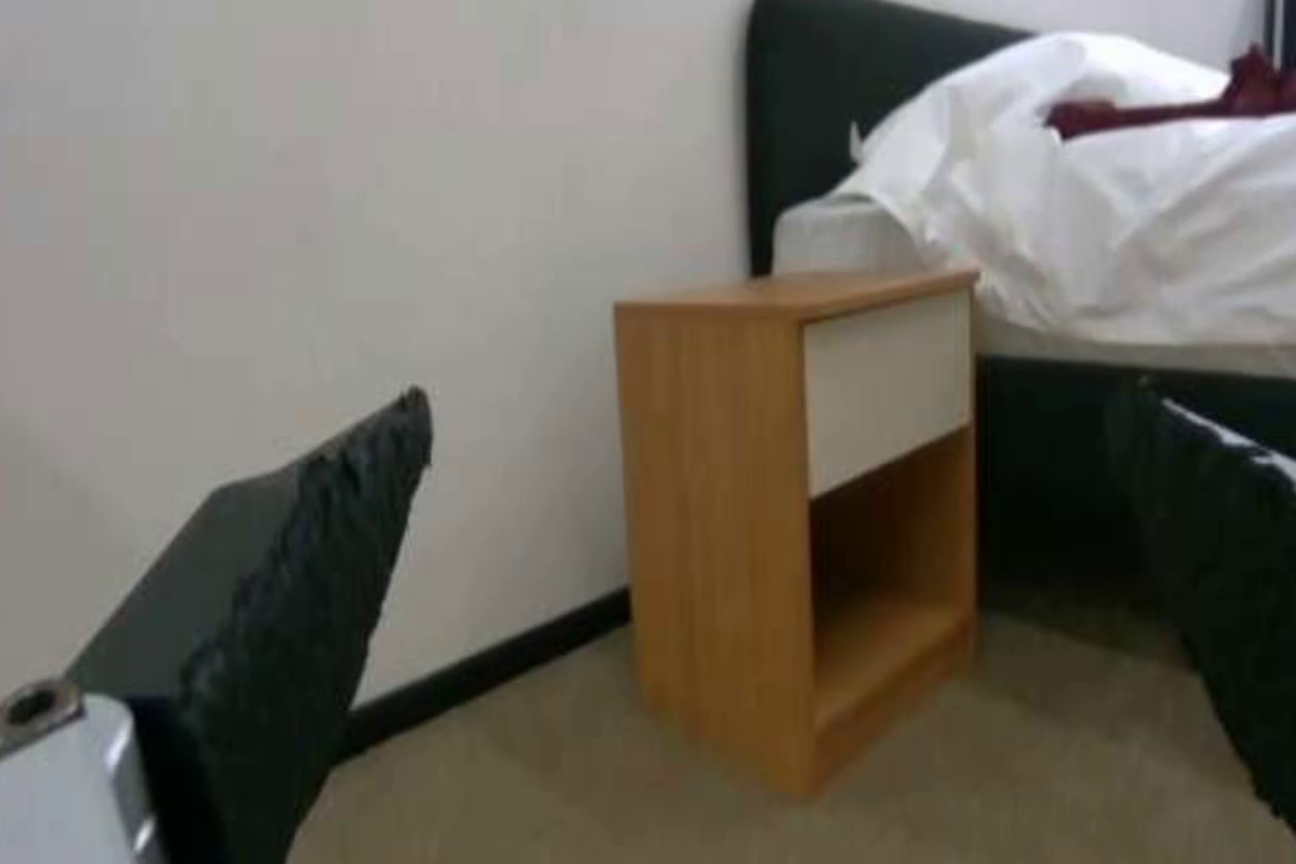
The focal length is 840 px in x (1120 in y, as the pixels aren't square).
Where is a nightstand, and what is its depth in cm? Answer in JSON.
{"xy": [793, 408], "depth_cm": 92.1}
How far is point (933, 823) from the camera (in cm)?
93.9
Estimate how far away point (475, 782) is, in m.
1.075
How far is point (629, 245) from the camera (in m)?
1.410
